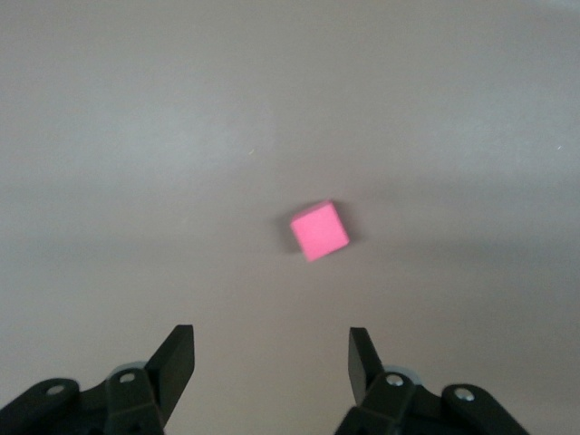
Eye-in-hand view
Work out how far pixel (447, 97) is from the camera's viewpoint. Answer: 48.2 cm.
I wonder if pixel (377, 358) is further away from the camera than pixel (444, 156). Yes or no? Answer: No.
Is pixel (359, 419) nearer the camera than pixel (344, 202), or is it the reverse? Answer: Pixel (359, 419).
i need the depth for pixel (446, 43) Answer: 47.0 cm.
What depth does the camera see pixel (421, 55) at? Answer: 47.4 cm.
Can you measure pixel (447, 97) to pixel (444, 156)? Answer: 8.0 cm.
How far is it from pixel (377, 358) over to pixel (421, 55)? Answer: 46.6 cm.
